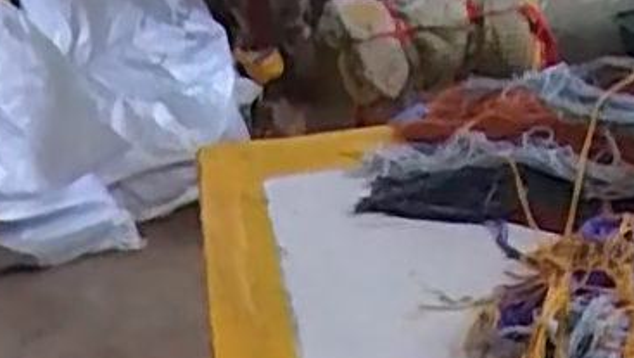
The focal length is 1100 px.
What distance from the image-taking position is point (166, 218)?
231.5 cm

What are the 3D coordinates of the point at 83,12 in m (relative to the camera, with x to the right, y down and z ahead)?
(-0.508, -0.362, 2.461)

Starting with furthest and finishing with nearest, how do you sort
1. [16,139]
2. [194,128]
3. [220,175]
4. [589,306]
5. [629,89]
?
1. [194,128]
2. [16,139]
3. [220,175]
4. [629,89]
5. [589,306]

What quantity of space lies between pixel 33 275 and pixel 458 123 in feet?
5.513

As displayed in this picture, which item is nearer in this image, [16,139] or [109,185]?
[16,139]

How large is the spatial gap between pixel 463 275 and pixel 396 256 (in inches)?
3.08

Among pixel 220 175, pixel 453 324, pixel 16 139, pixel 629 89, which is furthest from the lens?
pixel 16 139

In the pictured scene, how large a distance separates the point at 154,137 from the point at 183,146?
6.3 centimetres

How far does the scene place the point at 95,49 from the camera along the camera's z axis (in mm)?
2462

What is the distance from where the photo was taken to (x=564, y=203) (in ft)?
2.493

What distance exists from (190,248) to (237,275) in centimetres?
141.8

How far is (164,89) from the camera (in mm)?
2365

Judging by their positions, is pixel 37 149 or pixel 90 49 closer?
pixel 37 149

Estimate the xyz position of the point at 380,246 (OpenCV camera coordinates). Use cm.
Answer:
(4.5, 4.7, 76.4)

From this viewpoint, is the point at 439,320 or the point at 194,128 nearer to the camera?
the point at 439,320

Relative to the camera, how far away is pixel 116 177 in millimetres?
2373

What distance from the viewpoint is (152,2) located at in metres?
2.538

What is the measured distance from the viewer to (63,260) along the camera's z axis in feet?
7.502

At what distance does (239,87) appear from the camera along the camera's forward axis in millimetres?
2534

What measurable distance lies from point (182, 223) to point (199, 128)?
24.2 cm

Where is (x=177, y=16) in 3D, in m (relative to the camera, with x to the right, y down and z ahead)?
(-0.317, -0.369, 2.542)

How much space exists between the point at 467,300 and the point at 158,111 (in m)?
1.759

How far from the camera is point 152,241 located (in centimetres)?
229.6
